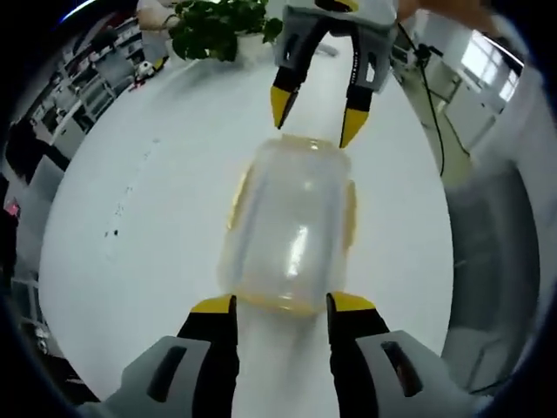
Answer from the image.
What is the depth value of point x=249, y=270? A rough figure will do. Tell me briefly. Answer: Close to 21 cm.
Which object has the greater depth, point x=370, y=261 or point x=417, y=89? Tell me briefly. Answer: Probably point x=417, y=89.
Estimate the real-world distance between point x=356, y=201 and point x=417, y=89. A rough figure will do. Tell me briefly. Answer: Estimated: 351 cm.
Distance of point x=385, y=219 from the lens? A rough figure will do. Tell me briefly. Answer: 24 cm from the camera.
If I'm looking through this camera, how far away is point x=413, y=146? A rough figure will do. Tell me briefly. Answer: Somewhere near 30 cm.
